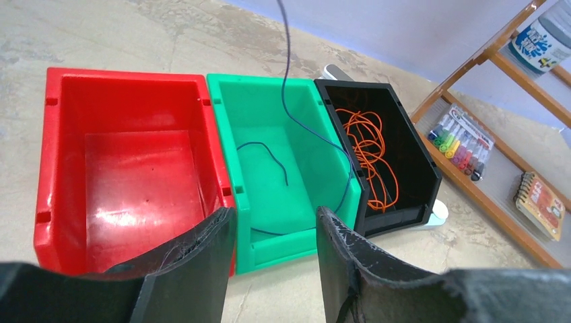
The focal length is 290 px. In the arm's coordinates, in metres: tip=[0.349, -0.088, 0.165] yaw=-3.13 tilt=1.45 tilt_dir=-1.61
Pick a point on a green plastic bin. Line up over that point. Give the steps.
Green plastic bin: at (276, 205)
Spot straight below the gripper: (221, 279)
Gap right in the picture ≈ 0.050 m
Gap up in the picture ≈ 0.081 m
Picture right, in the arm's axes = (cos(yaw), sin(yaw)) = (cos(-3.13), sin(-3.13)) = (-1.000, -0.012)
Picture up, in the arm's axes = (-sin(yaw), cos(yaw)) = (0.012, -1.000)
Move = gap right × picture right + gap up × picture up = 0.050 × (-1.000, -0.012) + 0.081 × (0.012, -1.000) = (-0.049, -0.082) m
Target = tip + move = (0.349, -0.088) + (-0.049, -0.082) = (0.300, -0.170) m
Length of the move = √((-0.049)² + (-0.082)²) = 0.096 m
Lined up to begin with (within 0.02 m)? 0.096 ≥ 0.02, so no
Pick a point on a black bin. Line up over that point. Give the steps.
Black bin: at (361, 97)
Spot straight below the gripper: (221, 279)
Gap right in the picture ≈ 0.141 m
Gap up in the picture ≈ 0.221 m
Picture right, in the arm's axes = (cos(yaw), sin(yaw)) = (cos(-3.13), sin(-3.13)) = (-1.000, -0.012)
Picture up, in the arm's axes = (-sin(yaw), cos(yaw)) = (0.012, -1.000)
Move = gap right × picture right + gap up × picture up = 0.141 × (-1.000, -0.012) + 0.221 × (0.012, -1.000) = (-0.138, -0.223) m
Target = tip + move = (0.349, -0.088) + (-0.138, -0.223) = (0.211, -0.311) m
Length of the move = √((-0.138)² + (-0.223)²) = 0.262 m
Lined up to begin with (within 0.02 m)? 0.262 ≥ 0.02, so no
